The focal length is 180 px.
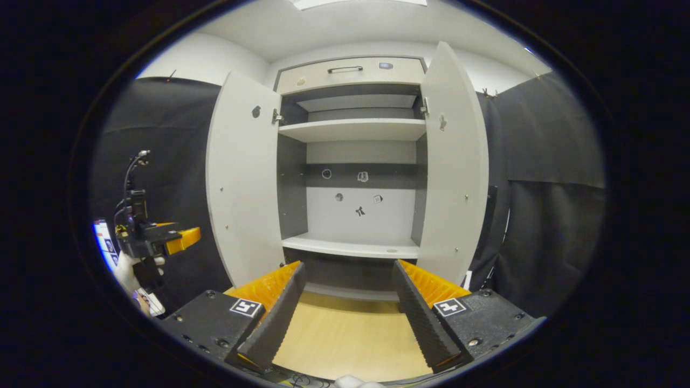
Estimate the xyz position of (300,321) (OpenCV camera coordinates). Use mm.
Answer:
(-191, 588, 529)

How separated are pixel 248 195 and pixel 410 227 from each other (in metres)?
0.729

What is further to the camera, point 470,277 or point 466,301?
point 470,277

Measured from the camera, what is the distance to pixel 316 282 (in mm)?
715

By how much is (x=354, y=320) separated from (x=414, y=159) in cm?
85.9

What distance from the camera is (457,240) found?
0.246 metres

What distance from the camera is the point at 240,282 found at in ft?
1.156

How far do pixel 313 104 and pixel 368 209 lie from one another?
2.037 ft

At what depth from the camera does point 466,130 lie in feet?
0.663

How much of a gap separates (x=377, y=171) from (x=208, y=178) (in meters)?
0.688

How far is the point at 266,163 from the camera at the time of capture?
49.1 centimetres

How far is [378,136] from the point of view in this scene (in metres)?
0.651

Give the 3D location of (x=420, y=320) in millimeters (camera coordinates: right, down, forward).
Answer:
(42, 80, 68)

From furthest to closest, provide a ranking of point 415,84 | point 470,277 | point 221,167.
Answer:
point 470,277, point 415,84, point 221,167

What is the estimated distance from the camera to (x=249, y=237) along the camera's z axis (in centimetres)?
41.8

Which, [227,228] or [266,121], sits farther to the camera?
[266,121]

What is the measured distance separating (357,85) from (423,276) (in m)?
0.591

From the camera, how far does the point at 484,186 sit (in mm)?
180

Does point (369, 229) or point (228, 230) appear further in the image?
point (369, 229)

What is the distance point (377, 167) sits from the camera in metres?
0.794

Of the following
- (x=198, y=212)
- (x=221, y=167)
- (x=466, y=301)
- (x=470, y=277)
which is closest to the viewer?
(x=466, y=301)

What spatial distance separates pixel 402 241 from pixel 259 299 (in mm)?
717

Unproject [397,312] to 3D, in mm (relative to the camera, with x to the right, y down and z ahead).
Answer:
(230, 586, 598)
